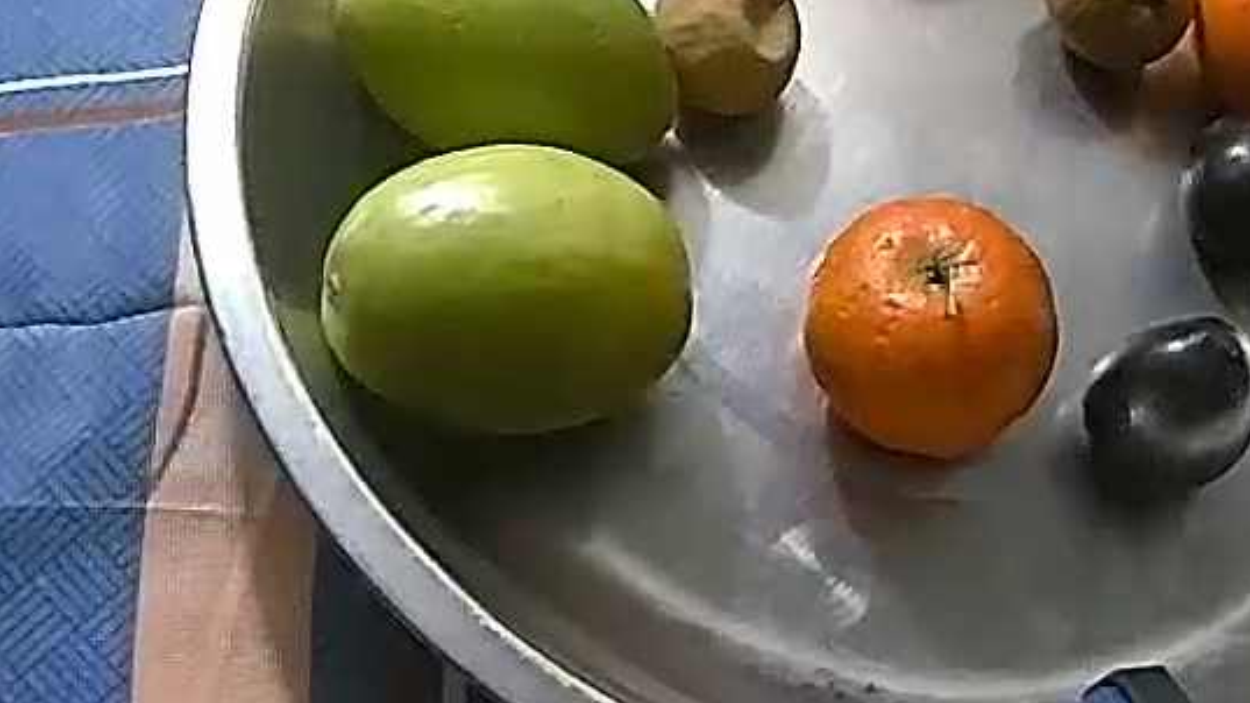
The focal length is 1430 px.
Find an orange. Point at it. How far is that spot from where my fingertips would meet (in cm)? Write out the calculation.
Where the fingertips would meet: pixel (541, 687), depth ~ 12.9 cm
Orange: pixel (929, 306), depth ~ 18.8 cm
Forward = object depth - fingertip depth = 18.8 - 12.9 = 5.9 cm
Right of the fingertips ~ 5.3 cm
Down from the fingertips ~ -3.5 cm
Total distance = sqrt(forward**2 + right**2 + down**2) = sqrt(5.9**2 + 5.3**2 + (-3.5)**2) = 8.7 cm
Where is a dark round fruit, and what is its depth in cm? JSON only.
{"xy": [1176, 401], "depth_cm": 19.0}
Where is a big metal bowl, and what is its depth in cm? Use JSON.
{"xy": [827, 643], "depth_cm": 19.5}
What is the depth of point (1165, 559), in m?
0.199
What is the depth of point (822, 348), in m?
0.197
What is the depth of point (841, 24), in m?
0.247
